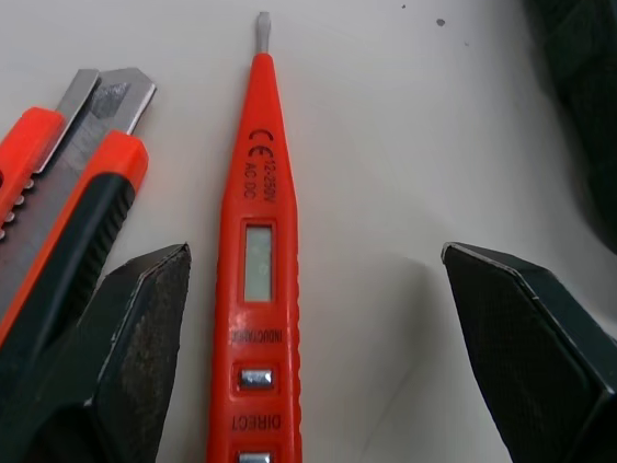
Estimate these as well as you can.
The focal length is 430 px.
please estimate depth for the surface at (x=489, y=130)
Close to 12.6cm.
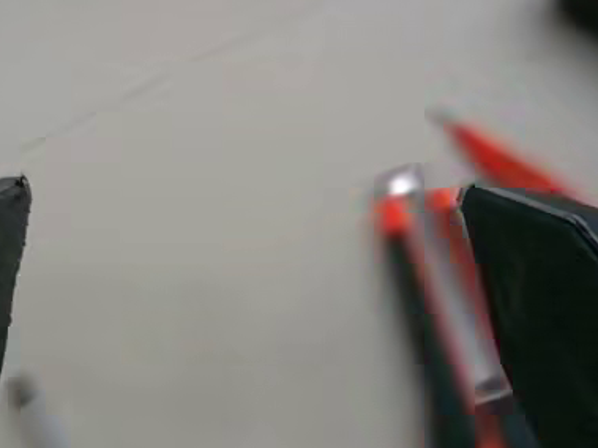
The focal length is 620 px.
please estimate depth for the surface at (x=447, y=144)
Close to 23.0cm.
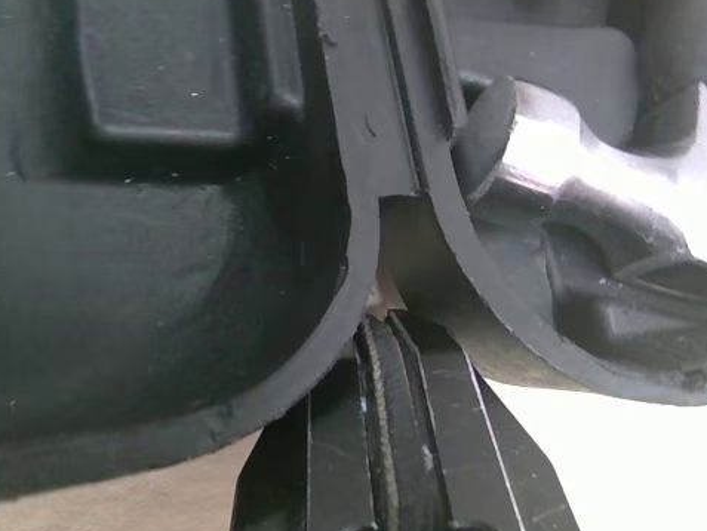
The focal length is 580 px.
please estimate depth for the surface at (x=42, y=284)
Close to 8.2cm.
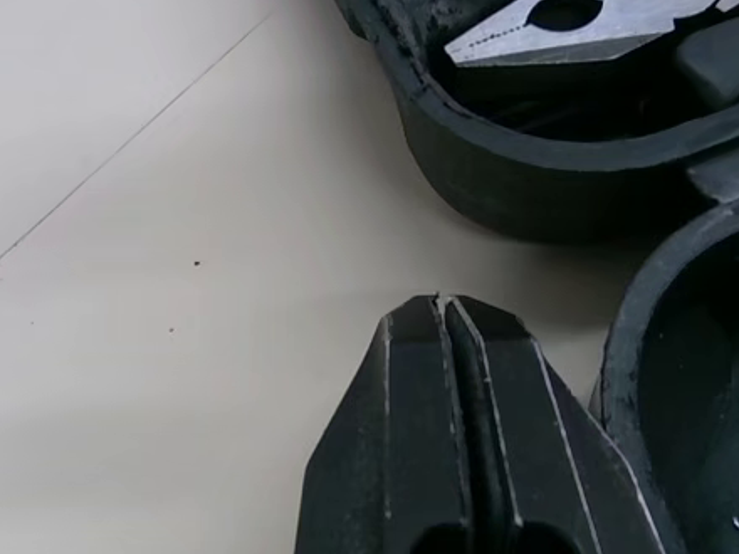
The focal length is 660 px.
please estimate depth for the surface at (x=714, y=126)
Close to 9.4cm.
